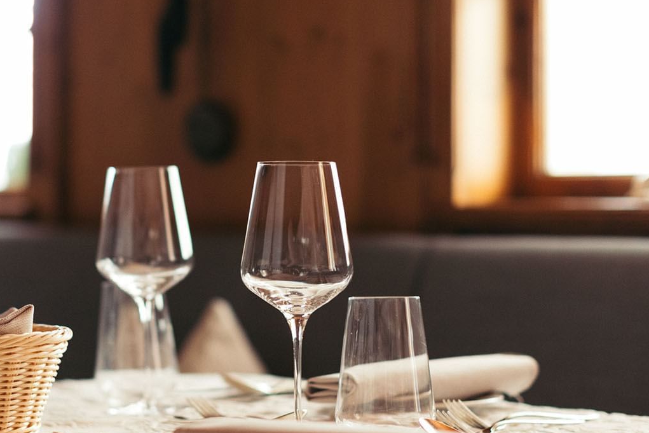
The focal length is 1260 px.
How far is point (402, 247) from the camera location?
2437mm

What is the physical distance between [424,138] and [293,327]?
171 centimetres

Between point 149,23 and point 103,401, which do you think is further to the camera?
point 149,23

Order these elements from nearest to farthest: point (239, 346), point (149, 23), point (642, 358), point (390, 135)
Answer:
point (642, 358)
point (239, 346)
point (390, 135)
point (149, 23)

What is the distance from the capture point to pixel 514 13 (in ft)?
9.18

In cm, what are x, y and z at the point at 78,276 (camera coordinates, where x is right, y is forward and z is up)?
(-57, 291, -14)

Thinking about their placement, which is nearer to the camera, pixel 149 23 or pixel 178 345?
pixel 178 345

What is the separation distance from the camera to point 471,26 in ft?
8.92

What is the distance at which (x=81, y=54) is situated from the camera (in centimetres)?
356

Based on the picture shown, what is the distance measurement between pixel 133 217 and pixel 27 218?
2.61m

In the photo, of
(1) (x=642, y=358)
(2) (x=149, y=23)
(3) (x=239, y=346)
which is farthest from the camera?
(2) (x=149, y=23)

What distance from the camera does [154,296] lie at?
1.30 meters

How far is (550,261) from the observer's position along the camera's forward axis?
2142mm

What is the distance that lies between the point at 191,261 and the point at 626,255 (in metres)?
0.99

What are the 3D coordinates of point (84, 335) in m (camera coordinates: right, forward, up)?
(-0.54, 2.81, -0.27)

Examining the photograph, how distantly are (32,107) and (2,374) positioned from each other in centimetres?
284

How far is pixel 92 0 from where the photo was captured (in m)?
3.52

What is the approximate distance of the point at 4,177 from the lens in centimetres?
405

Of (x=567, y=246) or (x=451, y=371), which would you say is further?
(x=567, y=246)

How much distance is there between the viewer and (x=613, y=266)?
6.74 ft

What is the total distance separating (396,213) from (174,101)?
79cm

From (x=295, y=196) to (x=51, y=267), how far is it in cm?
201

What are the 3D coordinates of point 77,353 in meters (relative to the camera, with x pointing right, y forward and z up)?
(-0.55, 2.79, -0.31)
